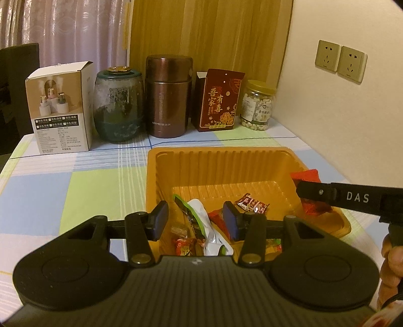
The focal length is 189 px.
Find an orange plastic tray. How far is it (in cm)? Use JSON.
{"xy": [221, 152], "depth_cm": 31.2}
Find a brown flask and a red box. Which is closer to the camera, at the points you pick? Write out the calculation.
Brown flask: pixel (168, 98), depth ≈ 40.2 cm
Red box: pixel (219, 100), depth ≈ 45.6 cm
Compare the depths: 40.2 < 45.6
Answer: brown flask
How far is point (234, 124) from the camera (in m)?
0.556
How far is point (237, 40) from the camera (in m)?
0.460
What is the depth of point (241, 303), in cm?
4.0
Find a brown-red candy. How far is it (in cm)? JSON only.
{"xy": [252, 203], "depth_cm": 28.4}
